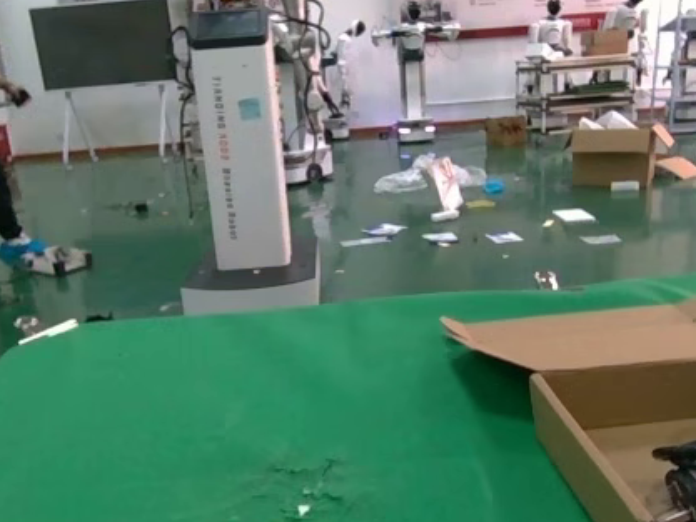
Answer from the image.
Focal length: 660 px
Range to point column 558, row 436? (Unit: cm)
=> 47.0 cm.
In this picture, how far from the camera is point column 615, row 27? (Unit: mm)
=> 5902 mm.
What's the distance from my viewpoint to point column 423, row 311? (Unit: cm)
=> 79.2 cm.
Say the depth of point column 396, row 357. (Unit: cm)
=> 68.3 cm.
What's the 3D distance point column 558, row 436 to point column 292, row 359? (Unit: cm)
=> 30.7 cm.
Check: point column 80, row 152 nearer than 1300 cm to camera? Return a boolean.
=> True
